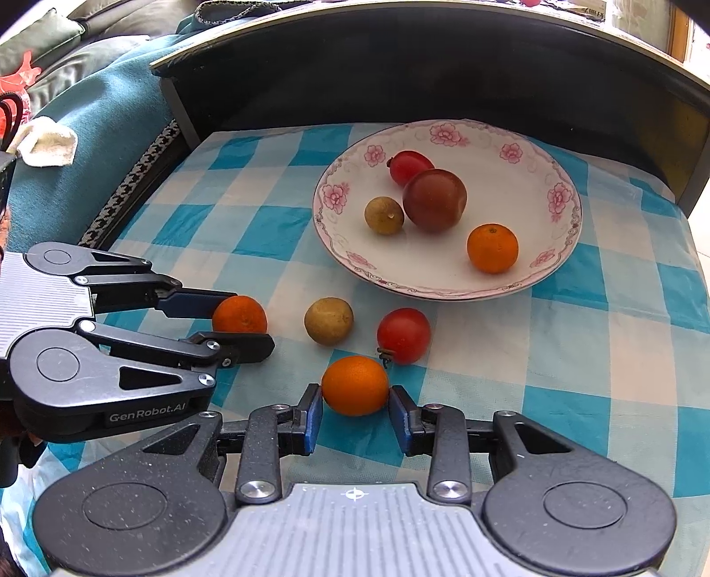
Seen from the camera, which is farther off, the floral white plate at pixel (518, 189) or the small orange tangerine at pixel (356, 383)? Format: JSON
Answer: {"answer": "floral white plate"}
Teleop here, how wide is the red tomato at pixel (403, 331) so I can set the jaws? Answer in inches. Format: JSON
Answer: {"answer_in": 1.1}
Distance of the blue checked cloth at pixel (600, 351) relative to the red tomato at pixel (403, 331)? Answer in inches. Format: JSON
Answer: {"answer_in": 4.8}
